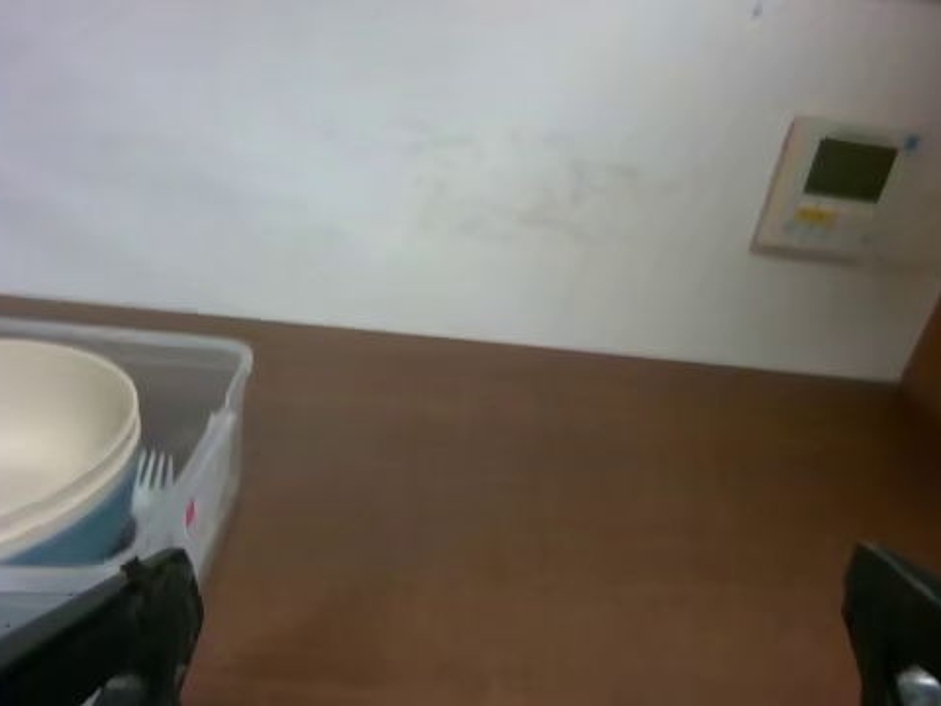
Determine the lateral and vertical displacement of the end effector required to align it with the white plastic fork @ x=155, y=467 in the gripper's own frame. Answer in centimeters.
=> 22.0cm left / 15.8cm down
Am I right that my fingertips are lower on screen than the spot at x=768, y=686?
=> no
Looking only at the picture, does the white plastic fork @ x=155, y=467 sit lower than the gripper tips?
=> no
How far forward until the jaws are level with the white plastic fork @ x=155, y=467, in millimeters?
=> 254mm
